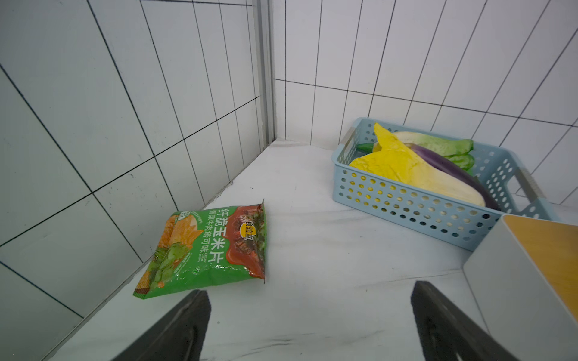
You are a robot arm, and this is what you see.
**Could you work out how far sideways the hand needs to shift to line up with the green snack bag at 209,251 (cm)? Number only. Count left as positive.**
10.9

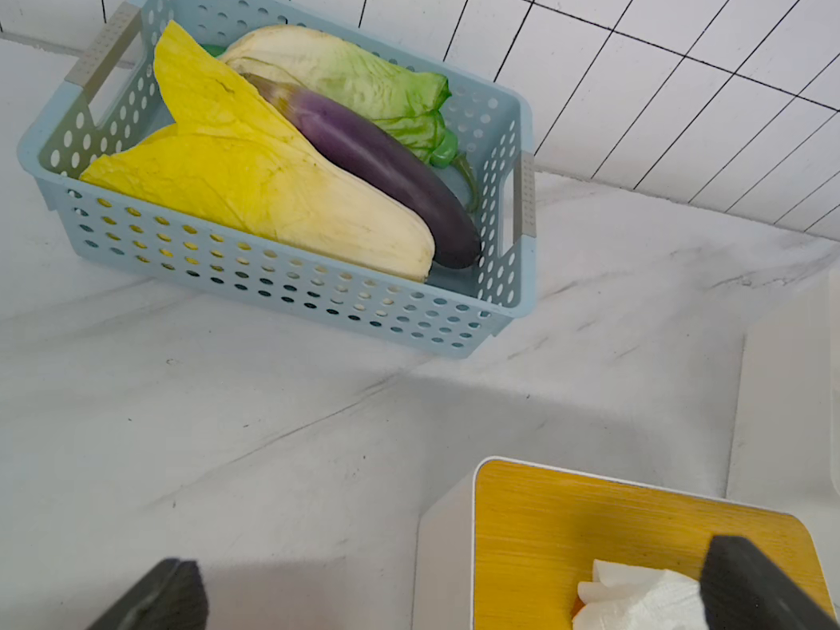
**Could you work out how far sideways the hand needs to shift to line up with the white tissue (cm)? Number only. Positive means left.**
-9.5

